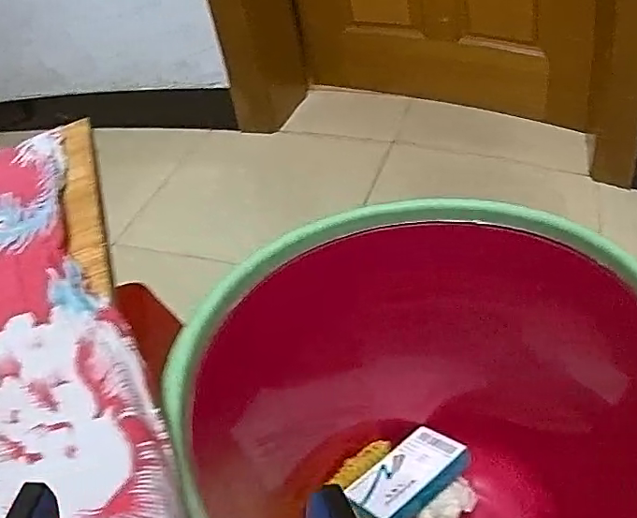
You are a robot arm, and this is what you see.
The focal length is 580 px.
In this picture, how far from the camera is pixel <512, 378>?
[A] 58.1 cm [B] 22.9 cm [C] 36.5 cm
[C]
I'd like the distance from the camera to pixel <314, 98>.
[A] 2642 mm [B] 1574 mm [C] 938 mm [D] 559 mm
[B]
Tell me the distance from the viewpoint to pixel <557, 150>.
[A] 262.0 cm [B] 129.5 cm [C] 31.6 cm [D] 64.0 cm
[B]
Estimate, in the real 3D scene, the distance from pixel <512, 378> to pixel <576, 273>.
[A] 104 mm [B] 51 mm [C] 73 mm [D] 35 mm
[A]
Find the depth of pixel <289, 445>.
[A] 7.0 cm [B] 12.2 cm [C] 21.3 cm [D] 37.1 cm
[D]
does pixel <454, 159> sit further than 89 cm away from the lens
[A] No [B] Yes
[B]
